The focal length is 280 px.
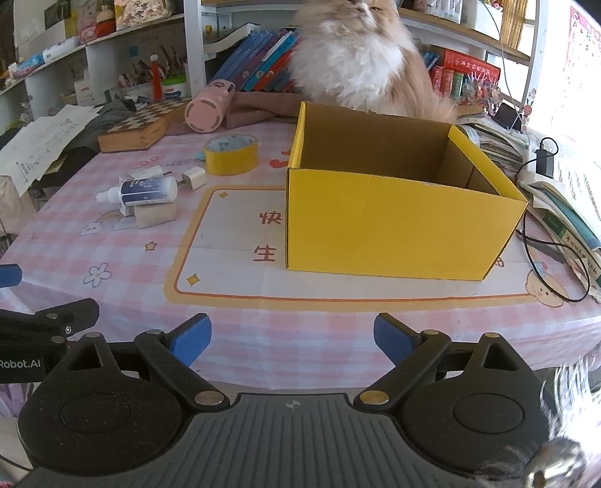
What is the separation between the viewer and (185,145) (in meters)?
0.525

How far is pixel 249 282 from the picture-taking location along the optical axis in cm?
27.9

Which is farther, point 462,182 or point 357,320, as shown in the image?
point 462,182

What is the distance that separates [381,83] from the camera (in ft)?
1.216

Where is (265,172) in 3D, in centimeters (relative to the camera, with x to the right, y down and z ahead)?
(-4.2, -12.4, 43.6)

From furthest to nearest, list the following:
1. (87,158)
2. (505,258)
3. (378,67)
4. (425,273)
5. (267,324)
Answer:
(87,158) → (378,67) → (505,258) → (425,273) → (267,324)

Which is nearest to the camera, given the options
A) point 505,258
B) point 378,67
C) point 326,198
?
point 326,198

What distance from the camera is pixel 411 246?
0.252m

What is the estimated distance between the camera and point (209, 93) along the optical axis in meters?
0.531

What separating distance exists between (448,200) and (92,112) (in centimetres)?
82.7

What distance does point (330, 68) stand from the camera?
1.166ft

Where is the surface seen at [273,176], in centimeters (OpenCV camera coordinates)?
(-2.8, -11.5, 42.9)

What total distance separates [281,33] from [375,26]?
1.256 feet

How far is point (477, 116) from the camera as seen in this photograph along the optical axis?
52.0cm

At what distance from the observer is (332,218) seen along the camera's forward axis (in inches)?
9.39

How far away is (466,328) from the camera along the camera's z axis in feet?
0.788

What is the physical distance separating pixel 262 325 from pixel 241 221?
14.9 cm

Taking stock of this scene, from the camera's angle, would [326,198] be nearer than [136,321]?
Yes

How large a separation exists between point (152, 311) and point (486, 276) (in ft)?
1.258

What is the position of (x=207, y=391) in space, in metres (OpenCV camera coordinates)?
(-0.019, 0.033, 0.057)

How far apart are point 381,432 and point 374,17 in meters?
0.496

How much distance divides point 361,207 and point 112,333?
31.6cm

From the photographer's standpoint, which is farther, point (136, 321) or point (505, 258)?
point (505, 258)
